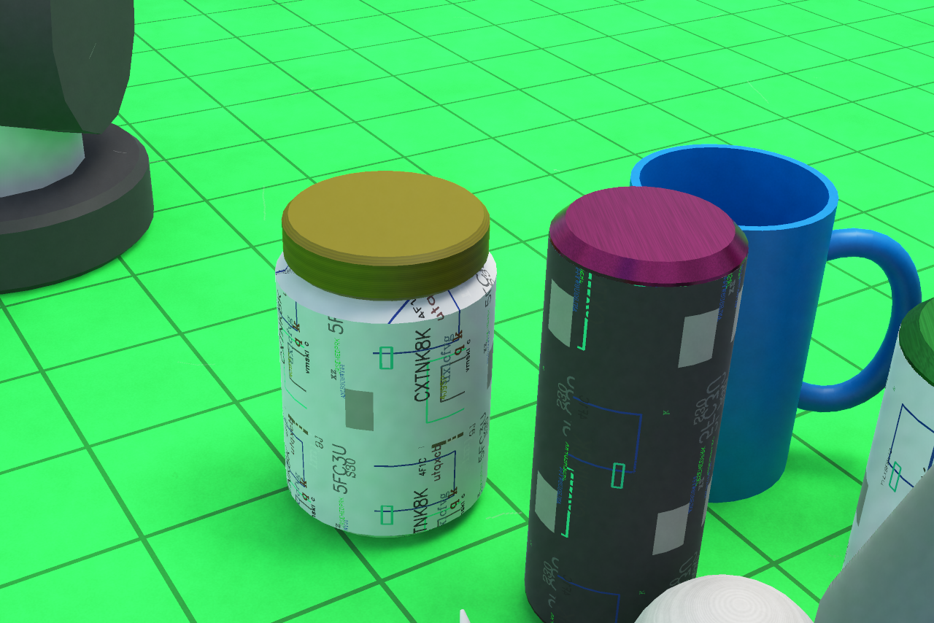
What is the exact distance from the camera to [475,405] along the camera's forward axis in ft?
1.340

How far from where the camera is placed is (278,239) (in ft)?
1.998

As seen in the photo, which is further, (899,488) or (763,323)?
(763,323)

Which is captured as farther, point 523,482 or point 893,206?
point 893,206

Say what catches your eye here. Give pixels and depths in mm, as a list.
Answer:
- can (628, 398): 331 mm

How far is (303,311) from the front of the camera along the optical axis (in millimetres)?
383

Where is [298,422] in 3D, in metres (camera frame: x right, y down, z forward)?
(-0.055, 0.036, 0.408)

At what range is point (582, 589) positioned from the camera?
368 mm

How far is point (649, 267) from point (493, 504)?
15.3cm

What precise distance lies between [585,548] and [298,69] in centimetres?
52.8

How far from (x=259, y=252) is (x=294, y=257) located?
22.0cm

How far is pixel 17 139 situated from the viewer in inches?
21.78

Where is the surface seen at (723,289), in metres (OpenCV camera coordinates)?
(0.066, -0.006, 0.321)

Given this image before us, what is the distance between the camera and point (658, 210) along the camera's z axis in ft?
1.116

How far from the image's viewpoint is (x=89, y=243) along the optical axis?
56.5 cm

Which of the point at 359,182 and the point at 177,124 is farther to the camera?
the point at 177,124

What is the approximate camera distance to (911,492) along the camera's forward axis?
191 mm

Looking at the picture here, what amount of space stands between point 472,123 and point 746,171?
0.317 meters
